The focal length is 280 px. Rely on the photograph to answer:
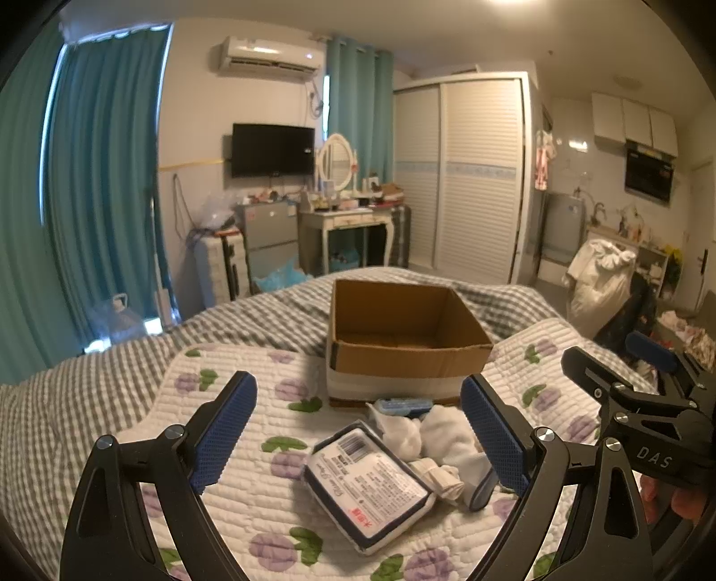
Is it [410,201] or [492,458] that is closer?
[492,458]

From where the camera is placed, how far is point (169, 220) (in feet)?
5.152

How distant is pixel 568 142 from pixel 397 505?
12.948 ft

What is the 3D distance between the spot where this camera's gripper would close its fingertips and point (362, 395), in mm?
230

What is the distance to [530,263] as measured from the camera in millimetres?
2351

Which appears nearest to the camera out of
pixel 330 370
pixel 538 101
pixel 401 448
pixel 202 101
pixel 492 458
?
pixel 492 458

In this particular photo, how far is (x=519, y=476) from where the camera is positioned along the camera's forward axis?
0.061m

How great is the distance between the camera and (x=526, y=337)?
449 millimetres

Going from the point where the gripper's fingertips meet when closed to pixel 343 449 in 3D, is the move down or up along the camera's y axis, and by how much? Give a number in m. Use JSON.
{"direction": "down", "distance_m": 0.106}

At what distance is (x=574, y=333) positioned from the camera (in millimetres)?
422

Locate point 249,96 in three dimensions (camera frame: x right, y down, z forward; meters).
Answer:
(-0.819, -1.580, 1.585)

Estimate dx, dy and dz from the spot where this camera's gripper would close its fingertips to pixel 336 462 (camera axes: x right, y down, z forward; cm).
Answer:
(-1.7, 11.4, 9.3)

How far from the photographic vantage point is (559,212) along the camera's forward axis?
242.6 cm

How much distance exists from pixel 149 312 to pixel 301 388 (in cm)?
195.3

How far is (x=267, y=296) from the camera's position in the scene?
0.635 metres

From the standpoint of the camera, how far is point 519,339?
1.492 ft

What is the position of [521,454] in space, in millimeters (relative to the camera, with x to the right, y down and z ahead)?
(50, 47, 63)

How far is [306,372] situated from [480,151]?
92.44 inches

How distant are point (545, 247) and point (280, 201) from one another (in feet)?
9.582

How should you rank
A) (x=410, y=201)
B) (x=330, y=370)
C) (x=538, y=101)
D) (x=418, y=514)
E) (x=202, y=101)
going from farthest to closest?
(x=410, y=201) > (x=538, y=101) > (x=202, y=101) > (x=330, y=370) > (x=418, y=514)

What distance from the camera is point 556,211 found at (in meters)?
2.439

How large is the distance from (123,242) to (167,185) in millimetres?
509

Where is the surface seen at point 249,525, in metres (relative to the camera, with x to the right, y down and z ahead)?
(-0.102, 0.217, 0.186)

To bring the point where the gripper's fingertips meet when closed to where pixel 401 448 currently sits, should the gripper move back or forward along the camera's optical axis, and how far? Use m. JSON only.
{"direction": "forward", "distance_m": 0.110}

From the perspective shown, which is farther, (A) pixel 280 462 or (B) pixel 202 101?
(B) pixel 202 101

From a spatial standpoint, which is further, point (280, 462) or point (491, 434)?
point (280, 462)

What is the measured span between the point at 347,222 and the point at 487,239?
1216 millimetres
